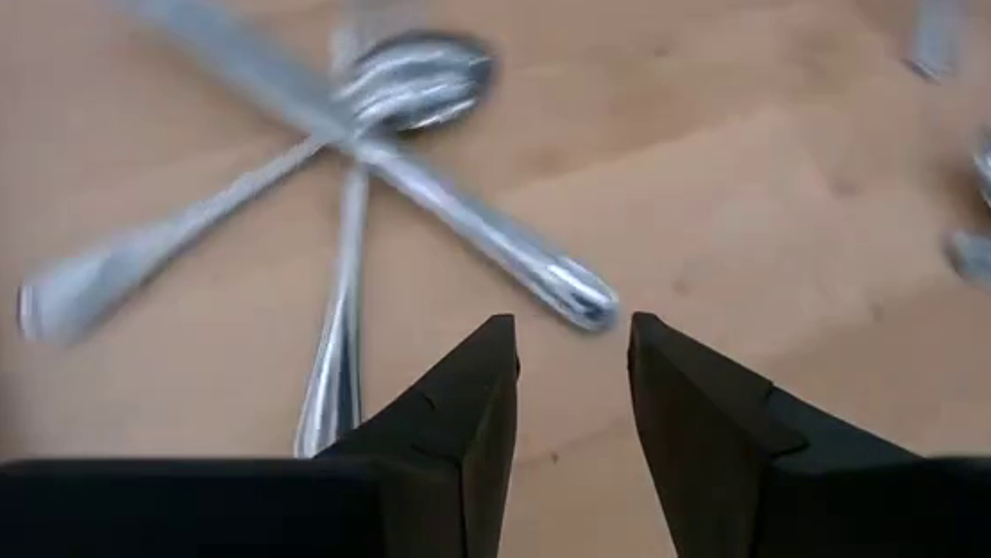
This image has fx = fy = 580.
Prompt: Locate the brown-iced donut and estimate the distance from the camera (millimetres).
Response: No brown-iced donut visible.

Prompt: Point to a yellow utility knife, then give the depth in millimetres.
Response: No yellow utility knife in view.

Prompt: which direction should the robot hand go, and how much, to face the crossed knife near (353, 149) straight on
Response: Left: 68 millimeters / up: 16 millimeters.

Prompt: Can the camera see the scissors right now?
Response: No.

